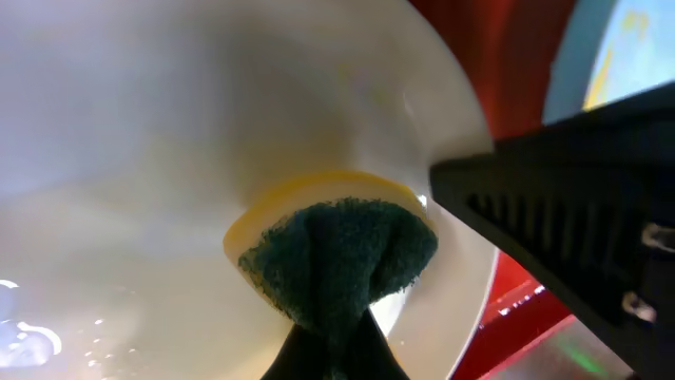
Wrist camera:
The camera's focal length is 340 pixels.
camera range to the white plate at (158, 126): 8.3 cm.
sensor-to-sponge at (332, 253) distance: 7.8 cm.
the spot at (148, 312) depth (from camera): 9.8 cm.
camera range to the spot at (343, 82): 9.8 cm.
